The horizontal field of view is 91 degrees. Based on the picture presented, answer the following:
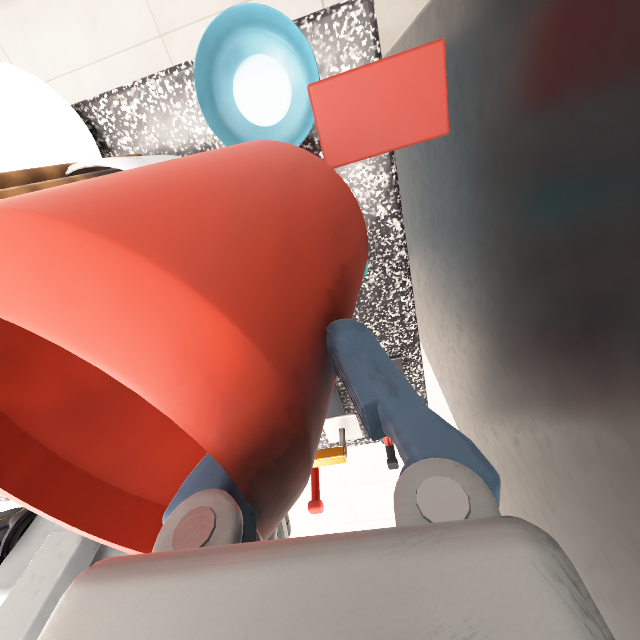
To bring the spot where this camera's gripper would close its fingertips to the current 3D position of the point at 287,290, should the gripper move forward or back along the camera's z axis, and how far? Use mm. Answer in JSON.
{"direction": "back", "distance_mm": 27}

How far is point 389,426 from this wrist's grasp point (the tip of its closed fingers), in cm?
4.7

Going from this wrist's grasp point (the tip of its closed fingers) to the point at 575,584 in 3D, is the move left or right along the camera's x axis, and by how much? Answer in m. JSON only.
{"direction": "right", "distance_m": 0.026}

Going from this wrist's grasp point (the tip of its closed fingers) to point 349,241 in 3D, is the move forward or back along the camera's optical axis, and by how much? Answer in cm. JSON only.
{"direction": "forward", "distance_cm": 4.2}

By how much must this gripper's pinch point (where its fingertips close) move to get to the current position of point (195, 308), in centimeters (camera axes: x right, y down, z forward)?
(-2.9, -1.3, -5.4)

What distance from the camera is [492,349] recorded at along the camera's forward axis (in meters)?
0.514

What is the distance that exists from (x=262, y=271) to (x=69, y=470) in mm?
138

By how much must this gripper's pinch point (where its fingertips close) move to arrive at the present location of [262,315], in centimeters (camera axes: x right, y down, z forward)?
(-1.7, -1.1, -4.1)

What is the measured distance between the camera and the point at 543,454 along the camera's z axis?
41.6 centimetres

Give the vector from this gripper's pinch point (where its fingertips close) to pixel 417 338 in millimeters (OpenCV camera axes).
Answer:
(224, 32, 604)

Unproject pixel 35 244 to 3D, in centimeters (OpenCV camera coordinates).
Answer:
(-5.7, -1.5, 6.3)

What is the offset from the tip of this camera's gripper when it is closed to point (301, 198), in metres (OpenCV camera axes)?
(-0.010, -0.064, 0.016)

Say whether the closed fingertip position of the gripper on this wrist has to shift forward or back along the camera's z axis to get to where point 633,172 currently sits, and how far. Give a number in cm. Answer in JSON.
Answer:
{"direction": "forward", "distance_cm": 7.9}

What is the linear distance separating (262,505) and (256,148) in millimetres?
163

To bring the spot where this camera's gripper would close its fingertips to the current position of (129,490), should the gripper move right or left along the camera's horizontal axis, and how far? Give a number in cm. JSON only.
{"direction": "left", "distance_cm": 9.3}

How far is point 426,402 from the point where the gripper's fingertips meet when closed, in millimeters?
793

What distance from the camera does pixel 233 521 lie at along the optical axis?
64mm

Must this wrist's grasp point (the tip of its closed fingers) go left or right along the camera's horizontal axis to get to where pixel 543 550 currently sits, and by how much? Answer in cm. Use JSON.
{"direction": "right", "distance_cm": 2.4}

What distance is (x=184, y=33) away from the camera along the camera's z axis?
3.791ft
